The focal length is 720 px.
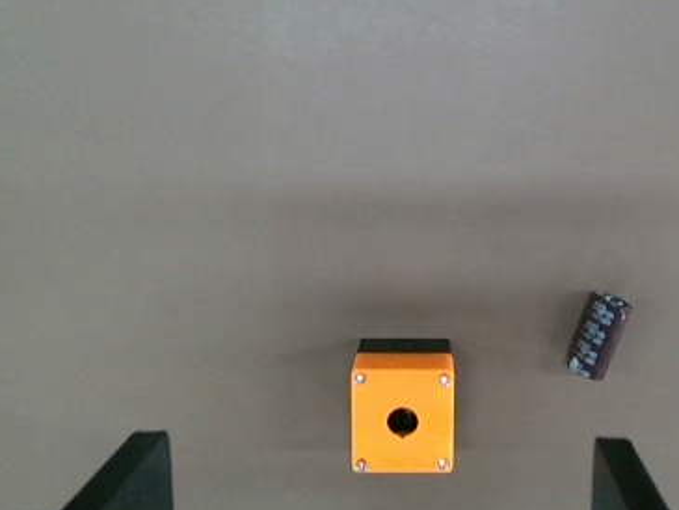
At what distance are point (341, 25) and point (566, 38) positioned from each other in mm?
163

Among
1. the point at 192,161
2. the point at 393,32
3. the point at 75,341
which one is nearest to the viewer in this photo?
the point at 393,32

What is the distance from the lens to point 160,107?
0.54 metres

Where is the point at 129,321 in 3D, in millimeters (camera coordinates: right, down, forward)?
(-159, 49, 585)

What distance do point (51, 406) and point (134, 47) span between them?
290 millimetres

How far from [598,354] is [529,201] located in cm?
12.4

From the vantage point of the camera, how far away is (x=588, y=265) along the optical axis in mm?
531

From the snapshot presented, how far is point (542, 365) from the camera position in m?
0.56

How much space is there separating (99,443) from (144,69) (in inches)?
11.73

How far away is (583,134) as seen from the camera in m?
0.51

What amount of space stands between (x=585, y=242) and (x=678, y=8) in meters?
0.18

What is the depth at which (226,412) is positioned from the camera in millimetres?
595

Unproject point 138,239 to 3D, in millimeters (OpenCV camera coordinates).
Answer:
(-149, -13, 568)

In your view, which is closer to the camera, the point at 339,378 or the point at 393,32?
the point at 393,32

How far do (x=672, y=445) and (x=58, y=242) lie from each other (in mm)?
504

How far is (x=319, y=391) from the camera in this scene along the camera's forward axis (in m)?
0.58

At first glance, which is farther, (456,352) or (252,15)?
(456,352)

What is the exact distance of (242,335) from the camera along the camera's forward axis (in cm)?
57.7

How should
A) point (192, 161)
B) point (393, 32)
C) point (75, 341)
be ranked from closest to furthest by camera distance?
point (393, 32) → point (192, 161) → point (75, 341)

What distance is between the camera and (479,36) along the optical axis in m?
0.50

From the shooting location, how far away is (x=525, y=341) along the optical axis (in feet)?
1.81

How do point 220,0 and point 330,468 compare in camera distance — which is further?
point 330,468

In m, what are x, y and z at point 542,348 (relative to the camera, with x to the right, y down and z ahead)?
(0.158, 0.073, 0.552)
